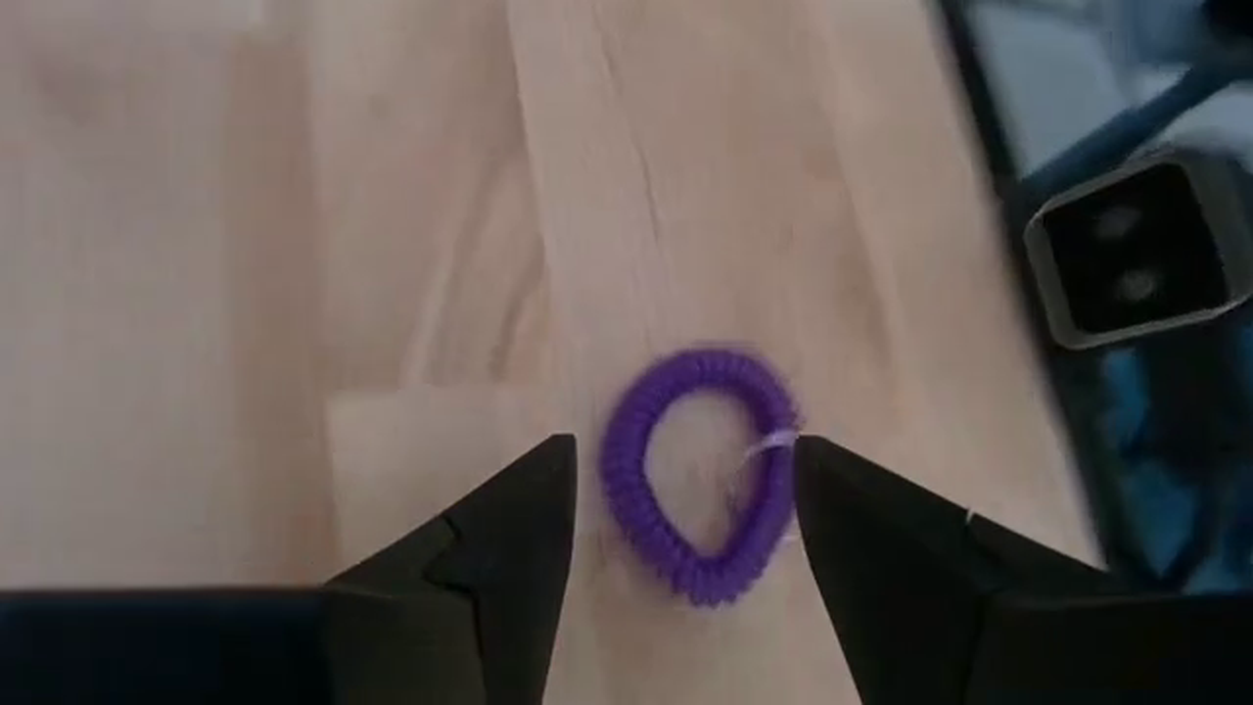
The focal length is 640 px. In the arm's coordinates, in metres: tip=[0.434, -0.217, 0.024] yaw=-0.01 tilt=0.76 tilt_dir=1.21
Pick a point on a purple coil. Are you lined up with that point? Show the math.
Purple coil: at (711, 578)
Where the gripper would land, going straight down: (642, 490)
Error right in the picture ≈ 0.015 m
Error up in the picture ≈ -0.017 m
Picture right, in the arm's axes = (cos(yaw), sin(yaw)) = (cos(-0.01), sin(-0.01)) = (1.000, -0.010)
Picture up, in the arm's axes = (-sin(yaw), cos(yaw)) = (0.010, 1.000)
Move = error right × picture right + error up × picture up = 0.015 × (1.000, -0.010) + (-0.017) × (0.010, 1.000) = (0.015, -0.017) m
Goal = tip + move = (0.434, -0.217) + (0.015, -0.017) = (0.449, -0.234) m
Length of the move = √(0.015² + (-0.017)²) = 0.023 m
Lined up (within 0.02 m)? 0.023 ≥ 0.02, so no
